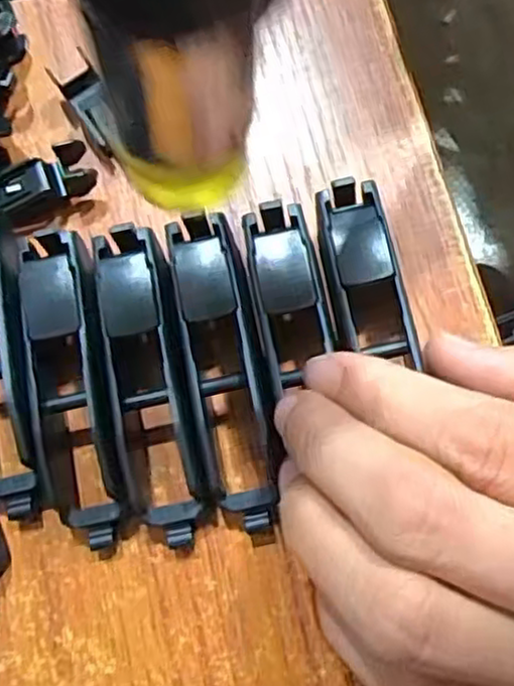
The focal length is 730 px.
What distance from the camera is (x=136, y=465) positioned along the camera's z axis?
0.179 metres

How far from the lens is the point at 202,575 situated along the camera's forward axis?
17.2 centimetres

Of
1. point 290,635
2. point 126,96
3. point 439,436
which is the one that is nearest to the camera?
point 439,436

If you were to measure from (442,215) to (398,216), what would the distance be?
0.011 meters

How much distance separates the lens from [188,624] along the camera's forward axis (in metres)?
0.171

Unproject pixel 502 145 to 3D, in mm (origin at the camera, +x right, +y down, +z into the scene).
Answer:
(152, -122, 442)

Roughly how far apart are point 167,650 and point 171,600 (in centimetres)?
1.1

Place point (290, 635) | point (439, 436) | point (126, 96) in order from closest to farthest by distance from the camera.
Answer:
point (439, 436) → point (290, 635) → point (126, 96)

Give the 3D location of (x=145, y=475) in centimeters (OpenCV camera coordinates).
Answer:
(-2.7, 3.2, 17.8)

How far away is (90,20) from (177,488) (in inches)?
5.17

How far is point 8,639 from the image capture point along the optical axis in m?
0.175

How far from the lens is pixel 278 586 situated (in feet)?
0.557

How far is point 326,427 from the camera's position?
13.4 cm

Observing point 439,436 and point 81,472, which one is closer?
point 439,436

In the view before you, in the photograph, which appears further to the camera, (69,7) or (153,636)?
(69,7)

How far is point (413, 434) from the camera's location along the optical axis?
5.29 inches

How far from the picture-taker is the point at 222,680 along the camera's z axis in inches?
6.61

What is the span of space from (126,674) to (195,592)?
24 mm

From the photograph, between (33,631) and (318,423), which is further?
(33,631)

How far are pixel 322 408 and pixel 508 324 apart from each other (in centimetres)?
36.9

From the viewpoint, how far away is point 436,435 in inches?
5.18

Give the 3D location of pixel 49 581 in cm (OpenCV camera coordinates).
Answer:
(-4.9, 5.7, 17.7)
